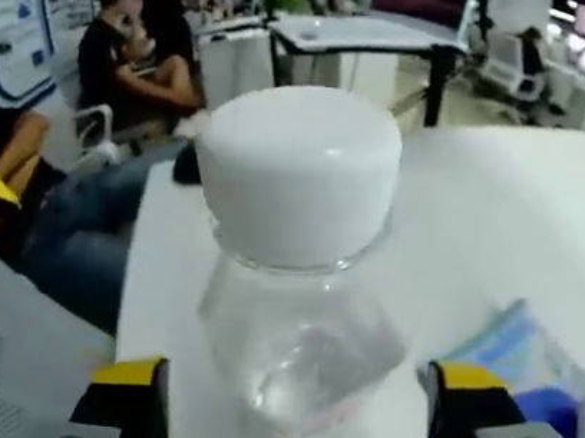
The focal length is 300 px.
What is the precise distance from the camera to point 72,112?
3.591 feet

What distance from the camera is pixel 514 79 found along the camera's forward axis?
6.557 feet

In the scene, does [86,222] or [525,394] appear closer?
[525,394]

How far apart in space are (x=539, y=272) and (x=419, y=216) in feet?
0.46

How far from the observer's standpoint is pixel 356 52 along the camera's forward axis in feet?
1.12

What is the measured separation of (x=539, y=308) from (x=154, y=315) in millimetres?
325

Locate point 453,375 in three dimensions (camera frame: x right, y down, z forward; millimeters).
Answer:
(57, 55, 86)

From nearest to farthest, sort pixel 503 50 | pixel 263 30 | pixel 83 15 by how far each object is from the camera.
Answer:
1. pixel 263 30
2. pixel 83 15
3. pixel 503 50

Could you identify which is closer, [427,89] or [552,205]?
[552,205]

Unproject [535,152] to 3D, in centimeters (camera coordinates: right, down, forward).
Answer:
(43.2, -12.4, 40.6)

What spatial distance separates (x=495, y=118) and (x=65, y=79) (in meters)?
3.53

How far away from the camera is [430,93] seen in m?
0.56

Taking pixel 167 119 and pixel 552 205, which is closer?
pixel 552 205

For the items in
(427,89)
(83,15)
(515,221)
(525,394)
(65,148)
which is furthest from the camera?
(83,15)

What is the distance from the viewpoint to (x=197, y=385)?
0.17 metres

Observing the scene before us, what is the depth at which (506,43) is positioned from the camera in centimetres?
192.5

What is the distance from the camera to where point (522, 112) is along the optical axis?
2232 millimetres

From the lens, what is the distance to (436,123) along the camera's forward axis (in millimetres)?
598

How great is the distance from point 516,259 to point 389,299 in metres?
0.15

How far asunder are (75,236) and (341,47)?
2.073ft

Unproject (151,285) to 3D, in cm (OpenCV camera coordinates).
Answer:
(-12.0, 5.6, 23.4)

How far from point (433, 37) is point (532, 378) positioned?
44.6cm

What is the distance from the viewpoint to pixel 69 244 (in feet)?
1.74
